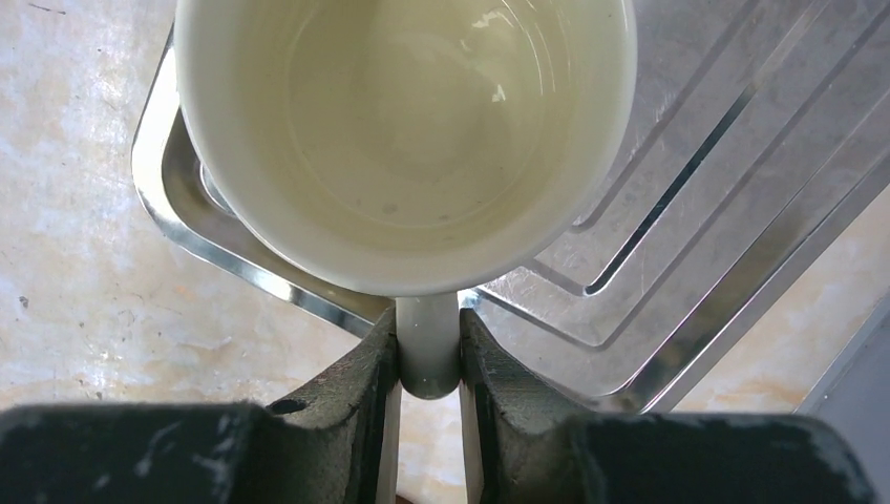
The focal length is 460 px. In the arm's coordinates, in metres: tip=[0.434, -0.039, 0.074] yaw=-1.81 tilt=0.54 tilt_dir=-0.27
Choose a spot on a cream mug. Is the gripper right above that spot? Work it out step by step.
Cream mug: pixel (406, 125)
Where the gripper would land: (433, 317)
Offset right in the picture ≈ -0.007 m
Offset up in the picture ≈ 0.061 m
Picture right, in the arm's axes = (cos(yaw), sin(yaw)) = (cos(-1.81), sin(-1.81)) = (-0.237, -0.972)
Picture up, in the arm's axes = (-sin(yaw), cos(yaw)) = (0.972, -0.237)
Move = offset right × picture right + offset up × picture up = -0.007 × (-0.237, -0.972) + 0.061 × (0.972, -0.237) = (0.061, -0.008) m
Goal = tip + move = (0.434, -0.039) + (0.061, -0.008) = (0.495, -0.047) m
Distance to move = √(0.061² + (-0.008)²) = 0.062 m
Lined up (within 0.02 m)? 0.062 ≥ 0.02, so no
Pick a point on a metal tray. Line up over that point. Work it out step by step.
Metal tray: pixel (749, 172)
Where the gripper would land: (433, 317)
Offset right in the picture ≈ 0.130 m
Offset up in the picture ≈ 0.040 m
Picture right, in the arm's axes = (cos(yaw), sin(yaw)) = (cos(-1.81), sin(-1.81)) = (-0.237, -0.972)
Picture up, in the arm's axes = (-sin(yaw), cos(yaw)) = (0.972, -0.237)
Move = offset right × picture right + offset up × picture up = 0.130 × (-0.237, -0.972) + 0.040 × (0.972, -0.237) = (0.008, -0.136) m
Goal = tip + move = (0.434, -0.039) + (0.008, -0.136) = (0.442, -0.175) m
Distance to move = √(0.008² + (-0.136)²) = 0.136 m
Lined up to begin with (within 0.02 m)? 0.136 ≥ 0.02, so no
